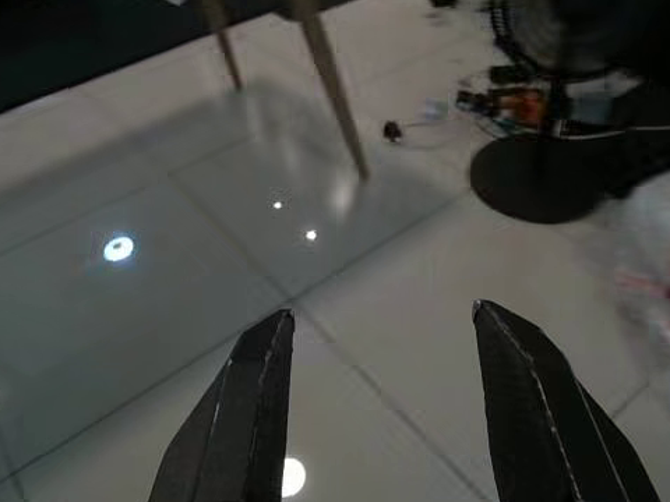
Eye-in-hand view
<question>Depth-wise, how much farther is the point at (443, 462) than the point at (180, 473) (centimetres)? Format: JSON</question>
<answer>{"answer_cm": 78.1}</answer>
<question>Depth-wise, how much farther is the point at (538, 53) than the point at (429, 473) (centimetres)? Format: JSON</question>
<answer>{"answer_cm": 19.0}</answer>
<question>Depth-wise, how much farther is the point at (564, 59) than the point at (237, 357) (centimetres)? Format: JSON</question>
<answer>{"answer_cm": 92.6}</answer>
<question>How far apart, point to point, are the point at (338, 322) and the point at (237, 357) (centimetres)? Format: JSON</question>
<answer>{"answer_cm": 95.8}</answer>
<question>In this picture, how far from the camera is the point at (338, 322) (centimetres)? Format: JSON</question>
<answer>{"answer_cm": 104.3}</answer>
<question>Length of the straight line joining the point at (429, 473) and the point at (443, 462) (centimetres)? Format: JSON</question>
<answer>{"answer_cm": 2.8}</answer>
